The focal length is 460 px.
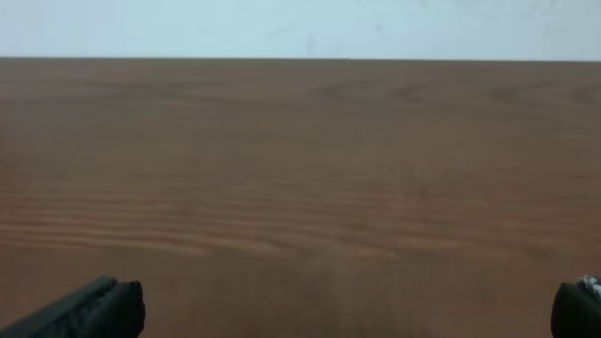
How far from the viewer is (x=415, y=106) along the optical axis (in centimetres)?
48.4

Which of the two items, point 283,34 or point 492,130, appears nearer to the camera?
point 492,130

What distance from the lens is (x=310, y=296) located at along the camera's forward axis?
0.968 ft

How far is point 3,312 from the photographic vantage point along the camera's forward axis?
0.306 meters

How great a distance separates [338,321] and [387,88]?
1.040 ft

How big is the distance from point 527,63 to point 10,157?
23.22 inches

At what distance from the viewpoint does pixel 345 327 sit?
274 millimetres

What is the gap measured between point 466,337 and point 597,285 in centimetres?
19.6

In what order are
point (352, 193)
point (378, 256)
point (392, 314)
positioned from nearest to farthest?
point (392, 314) → point (378, 256) → point (352, 193)

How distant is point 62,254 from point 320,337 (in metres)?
0.196

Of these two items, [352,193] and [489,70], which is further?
[489,70]

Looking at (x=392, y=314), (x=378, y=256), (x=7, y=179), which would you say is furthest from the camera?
(x=7, y=179)

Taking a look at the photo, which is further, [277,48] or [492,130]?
[277,48]

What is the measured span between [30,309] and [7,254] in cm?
6.2

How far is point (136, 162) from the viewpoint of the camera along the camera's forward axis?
43.0 centimetres

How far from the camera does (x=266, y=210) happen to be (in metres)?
0.364

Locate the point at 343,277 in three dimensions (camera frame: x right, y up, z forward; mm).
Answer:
(29, -72, 305)

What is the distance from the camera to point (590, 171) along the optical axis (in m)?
0.373

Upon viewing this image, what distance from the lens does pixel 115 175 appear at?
41.8 cm

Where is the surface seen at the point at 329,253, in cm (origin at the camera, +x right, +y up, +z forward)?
(2.1, -5.9, 32.2)

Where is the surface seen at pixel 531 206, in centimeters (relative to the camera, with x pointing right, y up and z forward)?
(18.4, -3.0, 34.5)

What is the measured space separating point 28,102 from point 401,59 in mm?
448

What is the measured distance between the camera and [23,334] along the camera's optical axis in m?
0.075
